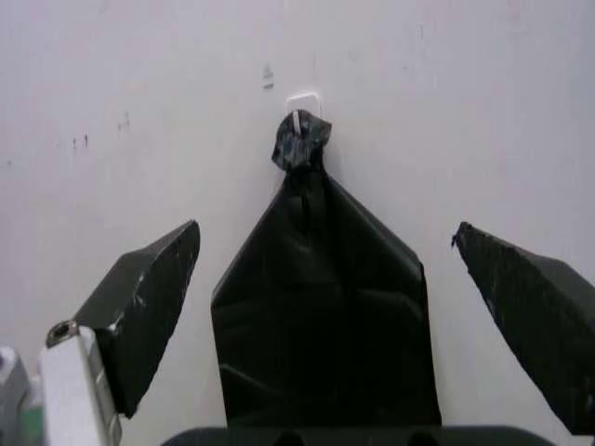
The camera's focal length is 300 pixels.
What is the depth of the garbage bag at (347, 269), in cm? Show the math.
Real span ≈ 26.8 cm
Edges: (218, 284), (419, 262)
Span in pixels = √((419 − 218)² + (284 − 262)²) = 202 px
Distance = focal length × real span ÷ span in pixels = 300 × 26.8 ÷ 202 = 39.8 cm
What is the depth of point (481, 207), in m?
0.362
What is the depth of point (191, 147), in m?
0.497
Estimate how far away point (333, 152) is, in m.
0.421
